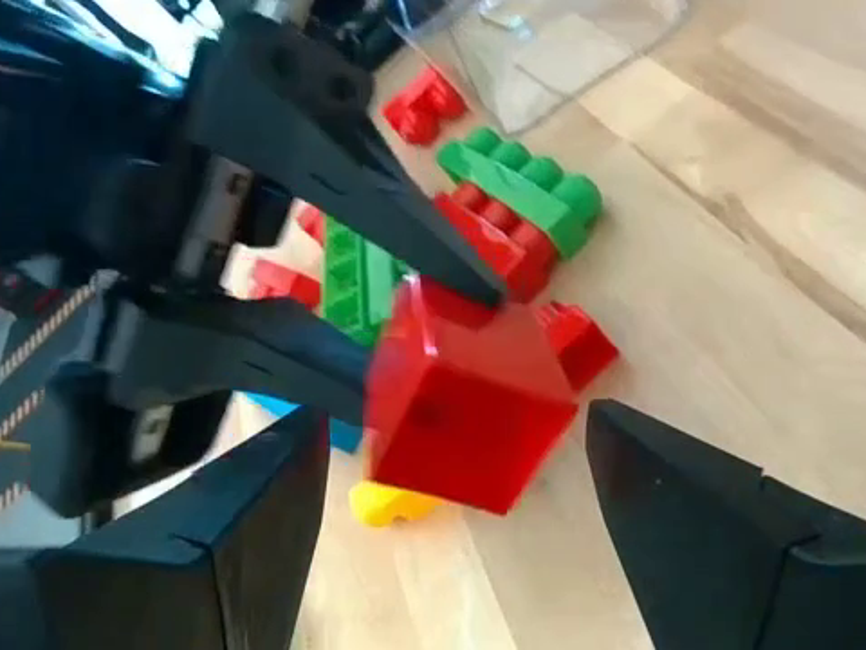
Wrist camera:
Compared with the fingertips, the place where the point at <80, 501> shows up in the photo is lower.
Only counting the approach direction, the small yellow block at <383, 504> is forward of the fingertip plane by 15.5cm.
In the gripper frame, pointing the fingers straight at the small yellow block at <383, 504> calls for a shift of 2.5cm to the left and 13.0cm down.
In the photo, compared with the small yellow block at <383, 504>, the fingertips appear higher.
